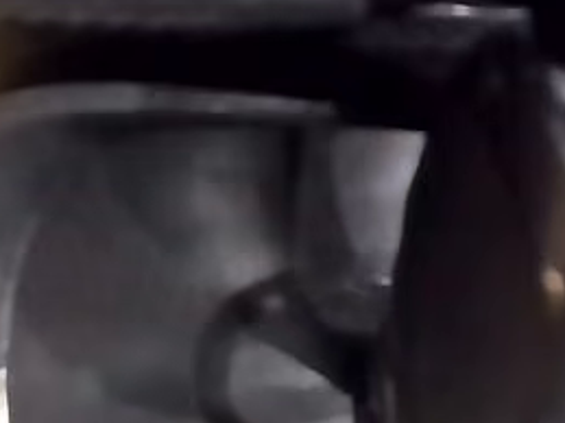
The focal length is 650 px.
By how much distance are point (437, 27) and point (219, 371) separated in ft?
0.262

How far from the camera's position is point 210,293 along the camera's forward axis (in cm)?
11.4

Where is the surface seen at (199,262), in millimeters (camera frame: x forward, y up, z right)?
(111, -9, -14)

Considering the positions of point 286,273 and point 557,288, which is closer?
point 557,288

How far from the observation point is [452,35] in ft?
0.214

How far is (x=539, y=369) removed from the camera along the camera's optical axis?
53 millimetres

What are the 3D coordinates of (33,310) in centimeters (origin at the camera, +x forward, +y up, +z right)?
(11.2, -1.7, -4.2)

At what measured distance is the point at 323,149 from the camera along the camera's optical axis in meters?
0.096

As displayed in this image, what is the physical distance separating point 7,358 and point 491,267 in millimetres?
92

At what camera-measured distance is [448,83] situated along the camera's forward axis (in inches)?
2.61

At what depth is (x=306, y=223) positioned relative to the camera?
105 mm

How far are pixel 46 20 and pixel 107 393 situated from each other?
0.076 metres

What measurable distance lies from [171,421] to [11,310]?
3.9cm

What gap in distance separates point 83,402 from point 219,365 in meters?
0.027

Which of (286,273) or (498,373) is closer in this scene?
(498,373)

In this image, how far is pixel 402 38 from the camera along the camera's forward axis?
0.069 meters

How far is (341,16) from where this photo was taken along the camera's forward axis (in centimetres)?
6.2

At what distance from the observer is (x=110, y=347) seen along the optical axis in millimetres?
119

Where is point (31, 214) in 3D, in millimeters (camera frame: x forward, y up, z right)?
(102, 0, -39)

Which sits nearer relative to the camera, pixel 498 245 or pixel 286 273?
pixel 498 245

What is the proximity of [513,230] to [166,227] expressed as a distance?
0.217ft
